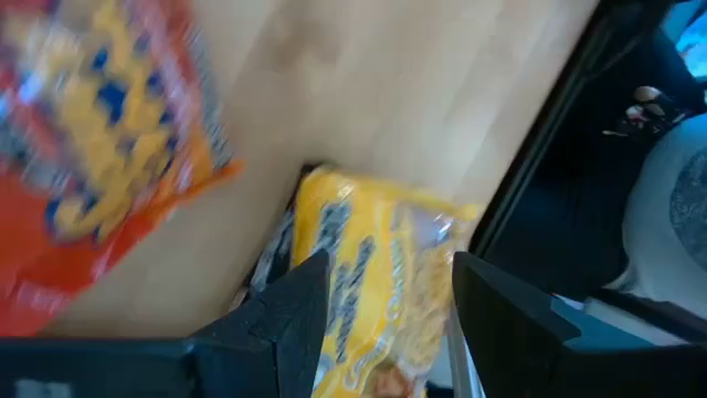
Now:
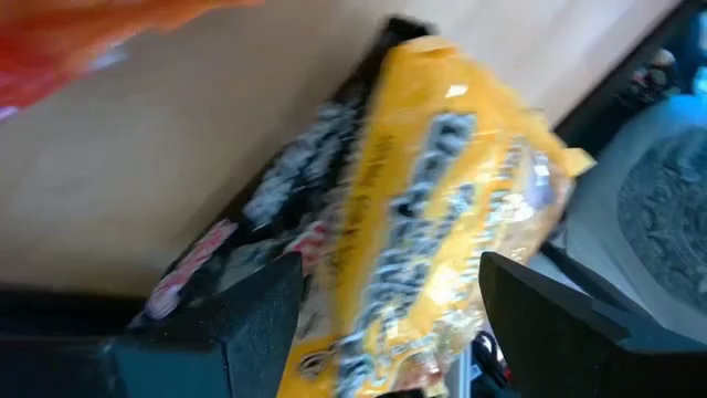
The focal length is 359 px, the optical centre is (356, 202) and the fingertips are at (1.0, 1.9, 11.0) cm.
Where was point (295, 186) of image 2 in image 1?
[274, 260]
